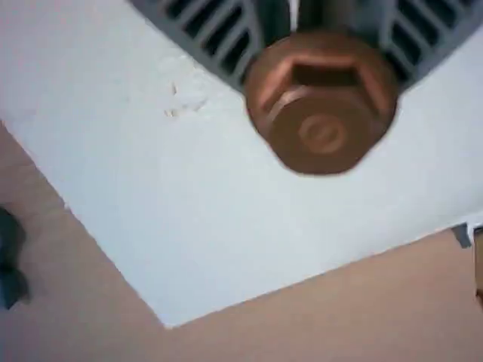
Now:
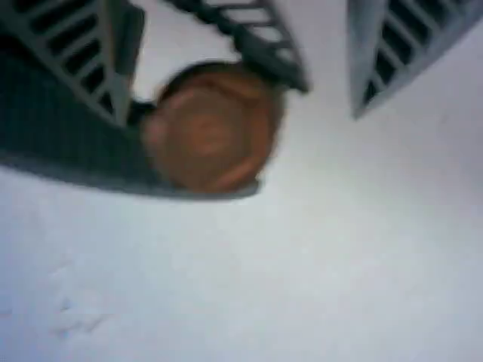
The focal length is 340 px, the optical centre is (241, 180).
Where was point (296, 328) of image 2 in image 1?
out of view
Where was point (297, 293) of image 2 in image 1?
out of view
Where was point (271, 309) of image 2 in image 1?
out of view
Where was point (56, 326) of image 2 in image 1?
out of view
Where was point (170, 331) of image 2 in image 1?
out of view
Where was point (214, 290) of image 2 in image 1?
out of view
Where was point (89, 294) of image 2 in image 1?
out of view
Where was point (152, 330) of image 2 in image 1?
out of view
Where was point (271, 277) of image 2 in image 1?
out of view
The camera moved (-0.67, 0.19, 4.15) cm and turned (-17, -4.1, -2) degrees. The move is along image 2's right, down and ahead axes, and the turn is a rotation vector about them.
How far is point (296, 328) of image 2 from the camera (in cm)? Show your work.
Same point in image 1: out of view, so can't triangulate
Estimated depth ~ 26.4 cm
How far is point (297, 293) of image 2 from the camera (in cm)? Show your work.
Same point in image 1: out of view, so can't triangulate
Estimated depth ~ 27.0 cm
